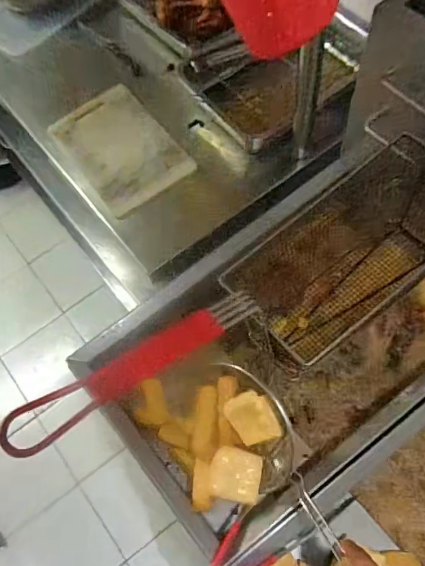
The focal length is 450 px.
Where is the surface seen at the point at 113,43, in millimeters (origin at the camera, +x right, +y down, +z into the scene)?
(-235, -542, 1144)

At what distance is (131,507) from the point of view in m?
1.439

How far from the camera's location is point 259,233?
2.636 ft

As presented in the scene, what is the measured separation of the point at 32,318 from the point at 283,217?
130.8 cm

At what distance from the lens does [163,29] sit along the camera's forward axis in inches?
43.86

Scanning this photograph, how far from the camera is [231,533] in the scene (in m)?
0.562

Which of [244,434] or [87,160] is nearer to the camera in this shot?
[244,434]

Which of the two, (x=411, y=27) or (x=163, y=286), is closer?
(x=411, y=27)

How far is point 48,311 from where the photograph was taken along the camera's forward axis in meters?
1.784

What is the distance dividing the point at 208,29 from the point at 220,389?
2.852 feet

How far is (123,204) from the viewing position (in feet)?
2.925

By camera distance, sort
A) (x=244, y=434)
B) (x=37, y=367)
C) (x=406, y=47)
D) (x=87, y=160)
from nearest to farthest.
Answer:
(x=244, y=434)
(x=406, y=47)
(x=87, y=160)
(x=37, y=367)

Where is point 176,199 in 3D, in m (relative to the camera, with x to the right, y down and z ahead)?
(-0.075, -0.159, 0.934)

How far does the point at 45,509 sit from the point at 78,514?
0.112 meters

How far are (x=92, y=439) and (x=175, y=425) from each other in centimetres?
92.8

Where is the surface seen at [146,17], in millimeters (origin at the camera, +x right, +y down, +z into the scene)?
(-153, -583, 1125)

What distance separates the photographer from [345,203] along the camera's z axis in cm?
75.6

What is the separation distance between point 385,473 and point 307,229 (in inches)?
16.37

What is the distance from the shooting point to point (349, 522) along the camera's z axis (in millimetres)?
623

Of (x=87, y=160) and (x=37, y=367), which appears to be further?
(x=37, y=367)

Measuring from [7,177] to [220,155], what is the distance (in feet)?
5.211

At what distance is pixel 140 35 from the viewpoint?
1126 millimetres

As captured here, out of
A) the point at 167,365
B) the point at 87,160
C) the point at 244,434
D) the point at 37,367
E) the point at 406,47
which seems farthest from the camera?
the point at 37,367
